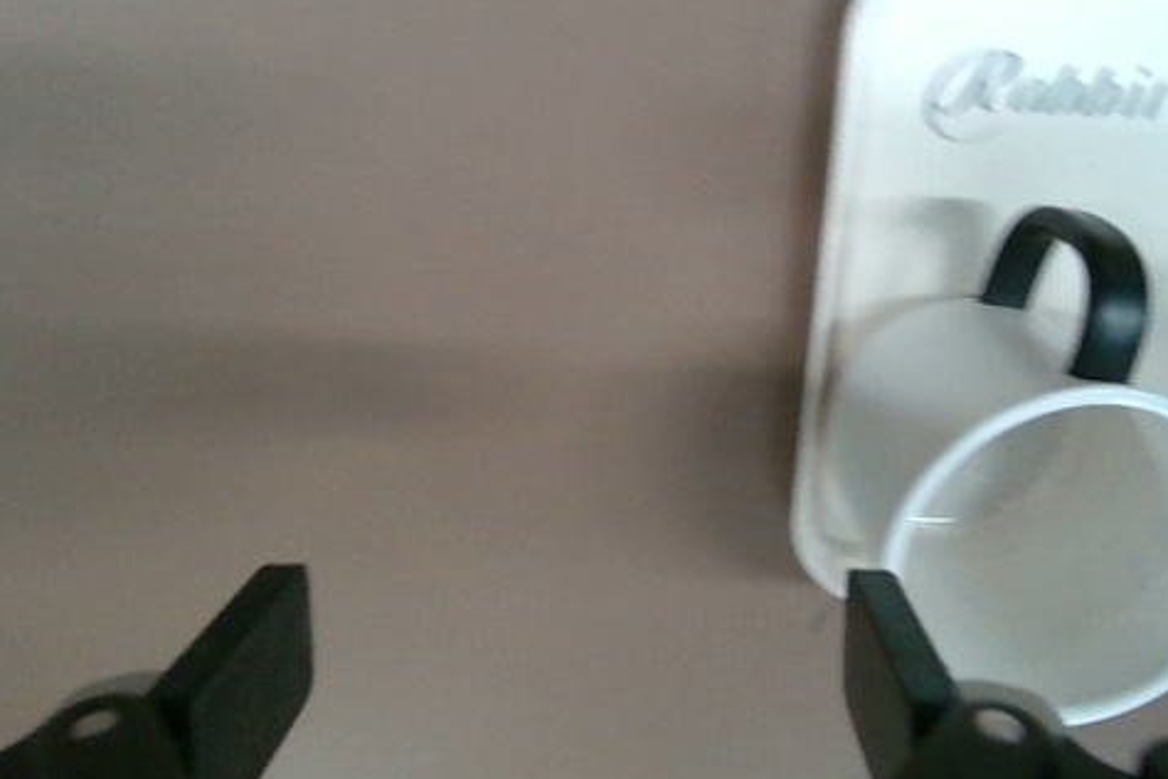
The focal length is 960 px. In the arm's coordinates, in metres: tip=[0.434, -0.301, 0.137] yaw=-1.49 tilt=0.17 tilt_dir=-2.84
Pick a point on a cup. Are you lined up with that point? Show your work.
Cup: pixel (1063, 518)
Where the gripper would land: (586, 343)
Error right in the picture ≈ 0.152 m
Error up in the picture ≈ -0.057 m
Picture right, in the arm's axes = (cos(yaw), sin(yaw)) = (cos(-1.49), sin(-1.49)) = (0.081, -0.997)
Picture up, in the arm's axes = (-sin(yaw), cos(yaw)) = (0.997, 0.081)
Move = error right * picture right + error up * picture up = 0.152 * (0.081, -0.997) + (-0.057) * (0.997, 0.081) = (-0.045, -0.156) m
New position = tip + move = (0.434, -0.301) + (-0.045, -0.156) = (0.389, -0.457) m
Length of the move = sqrt((-0.045)^2 + (-0.156)^2) = 0.162 m
Lined up (within 0.02 m)? 0.162 >= 0.02, so no
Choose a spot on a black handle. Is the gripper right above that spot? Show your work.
Black handle: pixel (1117, 289)
Where the gripper would land: (586, 343)
Error right in the picture ≈ 0.130 m
Error up in the picture ≈ 0.036 m
Picture right, in the arm's axes = (cos(yaw), sin(yaw)) = (cos(-1.49), sin(-1.49)) = (0.081, -0.997)
Picture up, in the arm's axes = (-sin(yaw), cos(yaw)) = (0.997, 0.081)
Move = error right * picture right + error up * picture up = 0.130 * (0.081, -0.997) + 0.036 * (0.997, 0.081) = (0.046, -0.127) m
New position = tip + move = (0.434, -0.301) + (0.046, -0.127) = (0.480, -0.428) m
Length of the move = sqrt(0.046^2 + (-0.127)^2) = 0.135 m
Lined up (within 0.02 m)? 0.135 >= 0.02, so no
